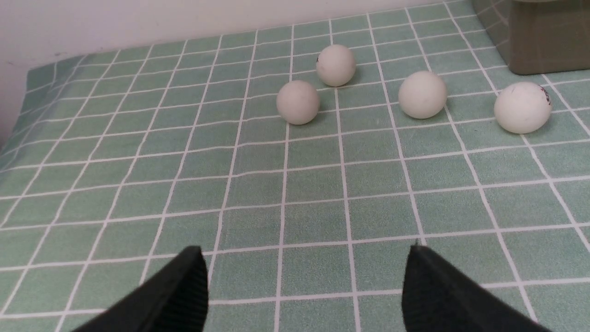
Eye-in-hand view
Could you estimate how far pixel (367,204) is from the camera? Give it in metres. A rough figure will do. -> 0.30 metres.
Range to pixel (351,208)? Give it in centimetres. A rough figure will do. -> 30 centimetres.
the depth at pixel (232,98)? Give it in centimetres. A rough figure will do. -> 44 centimetres.
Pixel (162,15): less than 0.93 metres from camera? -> Yep.
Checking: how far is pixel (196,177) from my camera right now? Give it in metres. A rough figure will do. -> 0.35 metres.
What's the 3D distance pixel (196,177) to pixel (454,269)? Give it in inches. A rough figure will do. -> 11 inches.
